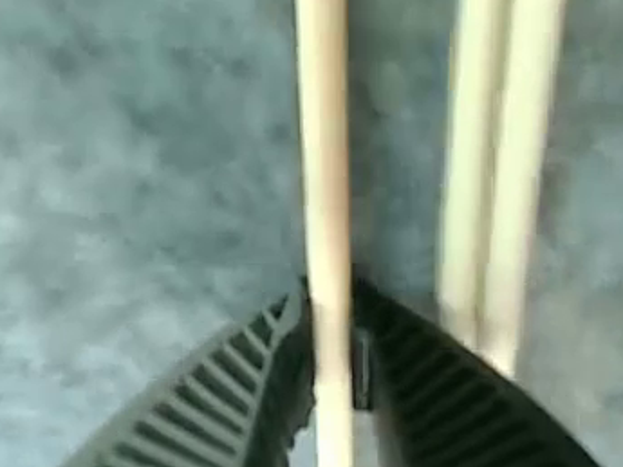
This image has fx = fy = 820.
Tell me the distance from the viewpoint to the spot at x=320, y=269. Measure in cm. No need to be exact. It's roughly 13 centimetres from the lens.
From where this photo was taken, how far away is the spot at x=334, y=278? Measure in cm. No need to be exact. It's 13 centimetres away.
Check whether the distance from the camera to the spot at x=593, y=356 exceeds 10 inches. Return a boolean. false
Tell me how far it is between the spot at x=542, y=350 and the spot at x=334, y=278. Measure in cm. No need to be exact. I get 4 centimetres.
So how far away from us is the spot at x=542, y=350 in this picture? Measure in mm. Close to 140 millimetres.
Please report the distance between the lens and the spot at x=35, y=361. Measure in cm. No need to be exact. The depth is 14 centimetres.
